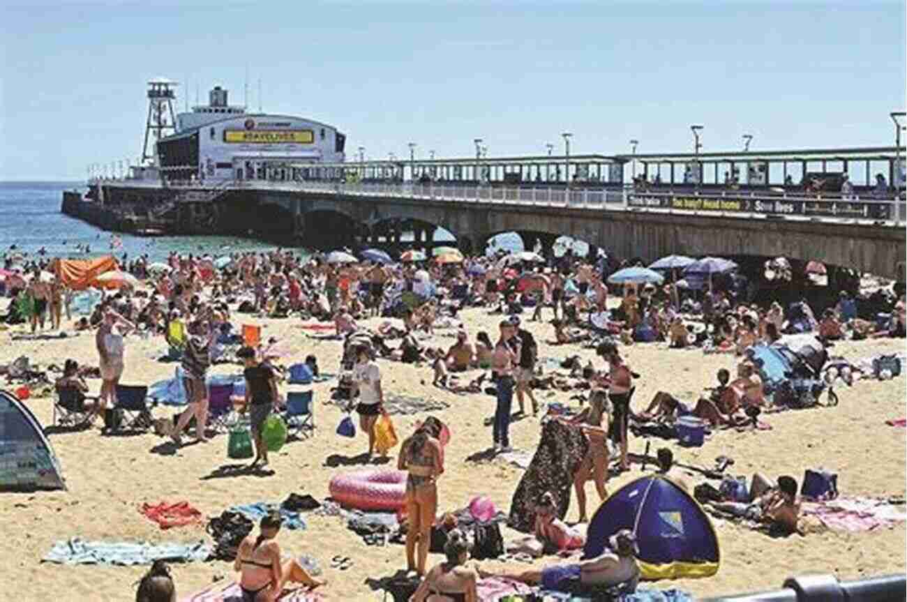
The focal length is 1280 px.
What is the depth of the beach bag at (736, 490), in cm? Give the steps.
Opposite edges: (719, 490), (749, 490)
True size: about 25.7 cm
Size in the image = 749 - 719 = 30 px
Depth = focal length * true size / size in the image = 1280 * 25.7 / 30 = 1096.5 cm
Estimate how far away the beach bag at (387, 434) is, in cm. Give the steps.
Opposite edges: (384, 413), (385, 455)
True size: about 41.2 cm
Size in the image = sqrt((385 - 384)^2 + (455 - 413)^2) = 42 px
Depth = focal length * true size / size in the image = 1280 * 41.2 / 42 = 1255.6 cm
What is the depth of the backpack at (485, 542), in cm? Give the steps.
Opposite edges: (491, 521), (491, 559)
True size: about 26.9 cm
Size in the image = 559 - 521 = 38 px
Depth = focal length * true size / size in the image = 1280 * 26.9 / 38 = 906.1 cm
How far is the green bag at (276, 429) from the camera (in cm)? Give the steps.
Opposite edges: (278, 413), (269, 451)
True size: about 36.6 cm
Size in the image = sqrt((278 - 269)^2 + (451 - 413)^2) = 39 px
Depth = focal length * true size / size in the image = 1280 * 36.6 / 39 = 1201.2 cm
